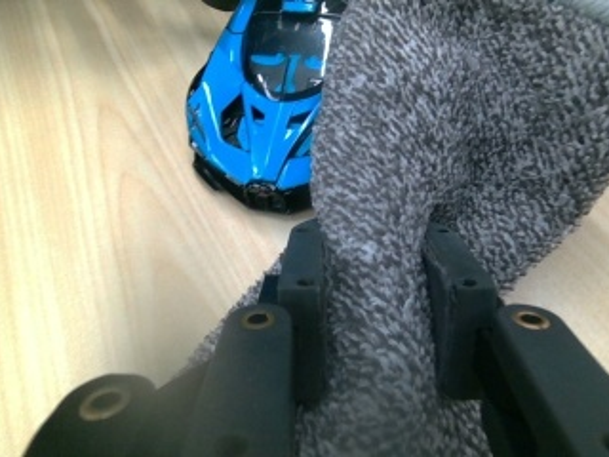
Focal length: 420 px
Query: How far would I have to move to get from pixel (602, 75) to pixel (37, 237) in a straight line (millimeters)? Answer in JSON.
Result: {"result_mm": 182}
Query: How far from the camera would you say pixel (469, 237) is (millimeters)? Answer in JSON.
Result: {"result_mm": 104}
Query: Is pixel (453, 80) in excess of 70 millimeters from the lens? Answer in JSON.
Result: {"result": true}
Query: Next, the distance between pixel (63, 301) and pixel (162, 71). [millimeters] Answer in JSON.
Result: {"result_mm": 106}
